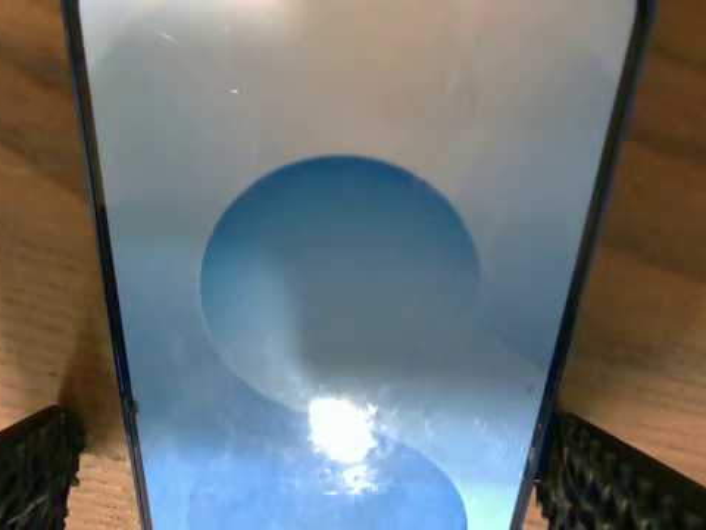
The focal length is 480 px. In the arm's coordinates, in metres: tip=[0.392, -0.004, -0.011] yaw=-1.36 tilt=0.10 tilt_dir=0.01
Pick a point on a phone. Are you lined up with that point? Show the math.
Phone: pixel (352, 149)
Spot straight below the gripper: (306, 434)
Offset right in the picture ≈ 0.006 m
Offset up in the picture ≈ 0.056 m
Picture right, in the arm's axes = (cos(yaw), sin(yaw)) = (cos(-1.36), sin(-1.36)) = (0.209, -0.978)
Picture up, in the arm's axes = (-sin(yaw), cos(yaw)) = (0.978, 0.209)
Move = offset right × picture right + offset up × picture up = 0.006 × (0.209, -0.978) + 0.056 × (0.978, 0.209) = (0.056, 0.006) m
Goal = tip + move = (0.392, -0.004) + (0.056, 0.006) = (0.448, 0.002) m
Length of the move = √(0.056² + 0.006²) = 0.056 m
Lined up (within 0.02 m)? 0.056 ≥ 0.02, so no
